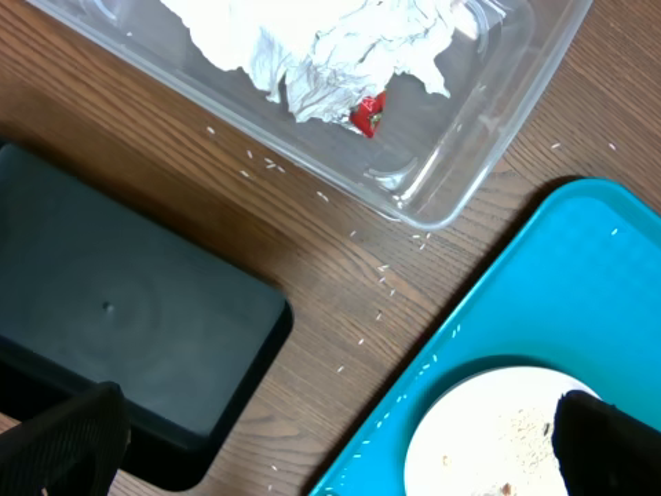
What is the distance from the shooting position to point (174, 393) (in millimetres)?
380

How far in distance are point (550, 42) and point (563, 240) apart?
171 mm

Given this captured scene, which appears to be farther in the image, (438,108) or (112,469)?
(438,108)

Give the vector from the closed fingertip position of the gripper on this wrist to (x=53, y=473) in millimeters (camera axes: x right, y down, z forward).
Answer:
(-47, 3, -21)

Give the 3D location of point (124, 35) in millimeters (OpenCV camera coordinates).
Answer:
(-152, -157, 333)

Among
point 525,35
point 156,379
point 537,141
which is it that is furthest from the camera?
point 156,379

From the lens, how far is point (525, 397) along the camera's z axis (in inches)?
14.71

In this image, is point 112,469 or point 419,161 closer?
point 112,469

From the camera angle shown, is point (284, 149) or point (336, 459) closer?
point (284, 149)

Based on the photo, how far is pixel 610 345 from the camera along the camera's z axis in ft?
1.231

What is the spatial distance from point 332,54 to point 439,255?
174 mm

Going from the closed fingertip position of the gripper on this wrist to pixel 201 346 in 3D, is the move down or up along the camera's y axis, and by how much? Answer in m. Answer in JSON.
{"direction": "down", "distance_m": 0.047}

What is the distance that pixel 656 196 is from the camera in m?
0.357

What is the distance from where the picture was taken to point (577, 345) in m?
0.375

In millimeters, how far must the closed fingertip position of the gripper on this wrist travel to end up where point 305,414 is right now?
313

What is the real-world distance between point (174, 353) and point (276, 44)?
0.253 metres

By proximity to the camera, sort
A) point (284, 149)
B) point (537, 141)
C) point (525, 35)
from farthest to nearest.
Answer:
1. point (537, 141)
2. point (525, 35)
3. point (284, 149)

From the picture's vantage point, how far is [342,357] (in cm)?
37.9

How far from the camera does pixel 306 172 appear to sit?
0.353 meters

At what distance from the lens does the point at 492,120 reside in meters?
0.338

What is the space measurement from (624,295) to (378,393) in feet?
0.736

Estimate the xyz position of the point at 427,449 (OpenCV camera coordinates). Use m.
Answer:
(0.084, 0.175, 0.383)

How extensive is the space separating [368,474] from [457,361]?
12.9 cm

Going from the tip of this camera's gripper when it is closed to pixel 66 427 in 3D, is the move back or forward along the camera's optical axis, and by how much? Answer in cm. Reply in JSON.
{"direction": "back", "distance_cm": 1.9}

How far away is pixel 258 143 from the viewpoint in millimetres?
349

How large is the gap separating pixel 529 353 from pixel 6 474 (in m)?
0.384

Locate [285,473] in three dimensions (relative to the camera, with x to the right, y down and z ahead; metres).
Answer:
(-0.039, 0.200, 0.397)
